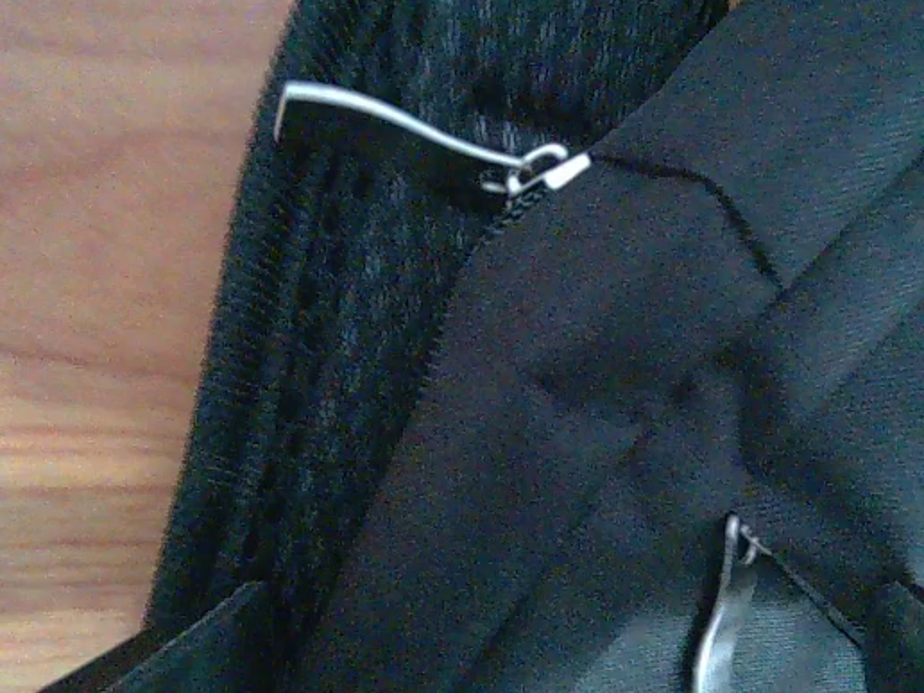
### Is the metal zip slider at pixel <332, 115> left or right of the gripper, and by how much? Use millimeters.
left 29

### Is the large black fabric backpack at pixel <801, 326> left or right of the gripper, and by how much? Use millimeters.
right 28

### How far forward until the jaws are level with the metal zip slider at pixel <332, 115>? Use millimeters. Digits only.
17

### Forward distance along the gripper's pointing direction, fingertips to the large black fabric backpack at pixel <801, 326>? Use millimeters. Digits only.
7

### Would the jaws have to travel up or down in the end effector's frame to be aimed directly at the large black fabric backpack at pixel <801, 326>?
up

